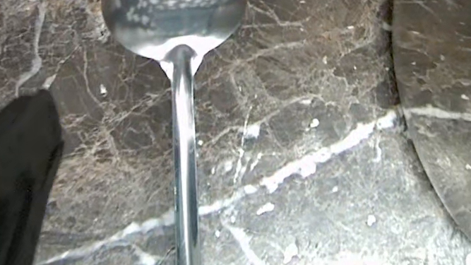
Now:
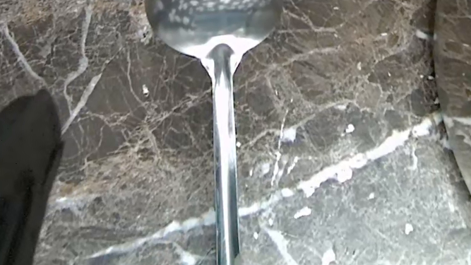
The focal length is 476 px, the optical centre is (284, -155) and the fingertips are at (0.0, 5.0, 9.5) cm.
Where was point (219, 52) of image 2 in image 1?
[179, 54]
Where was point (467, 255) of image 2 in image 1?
[428, 243]
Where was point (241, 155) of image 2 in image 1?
[202, 153]
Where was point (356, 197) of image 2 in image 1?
[319, 191]
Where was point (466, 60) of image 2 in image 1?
[416, 48]
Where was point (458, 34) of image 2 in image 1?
[405, 20]
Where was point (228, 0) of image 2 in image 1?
out of view
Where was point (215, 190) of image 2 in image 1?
[176, 190]
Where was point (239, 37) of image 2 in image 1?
[200, 36]
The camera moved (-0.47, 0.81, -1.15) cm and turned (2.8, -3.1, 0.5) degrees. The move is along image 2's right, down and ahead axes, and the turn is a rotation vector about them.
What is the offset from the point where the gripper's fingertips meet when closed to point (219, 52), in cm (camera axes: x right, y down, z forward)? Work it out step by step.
Match in image 1: (179, 54)
Lens distortion: small
Without the rotation = (179, 54) rotated by (-2.8, 3.1, -0.5) degrees = (206, 81)
Parallax in y = 81 - 52 = 29 px
Pixels from centre = 81 - (-155) = 236 px
Depth = (focal length * move down - pixels from centre * move ahead) / parallax = (476 * 0.81 - 236 * (-1.15)) / 29 = (385.56 - (-271.4)) / 29 = 656.96 / 29 = 22.7 cm
Right of the camera: about -3.1 cm
Down from the camera: about 9.3 cm
Offset = (right, down, depth) - fingertips = (-3.1, 9.3, 22.7) - (0.0, 5.0, 9.5) = (-3.1, 4.3, 13.2) cm
Would closing now pinch that exact spot? no
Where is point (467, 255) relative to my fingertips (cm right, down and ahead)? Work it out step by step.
Match in image 1: (428, 243)
Lens distortion: small
Without the rotation = (428, 243) rotated by (-2.8, 3.1, -0.5) degrees = (468, 291)
Parallax in y = 291 - 255 = 36 px
Pixels from centre = 291 - (-155) = 446 px
Depth = (focal length * move down - pixels from centre * move ahead) / parallax = (476 * 0.81 - 446 * (-1.15)) / 36 = (385.56 - (-512.9)) / 36 = 898.46 / 36 = 25.0 cm
Right of the camera: about 9.7 cm
Down from the camera: about 20.2 cm
Offset = (right, down, depth) - fingertips = (9.7, 20.2, 25.0) - (0.0, 5.0, 9.5) = (9.7, 15.2, 15.5) cm
Would closing now pinch that exact spot? no
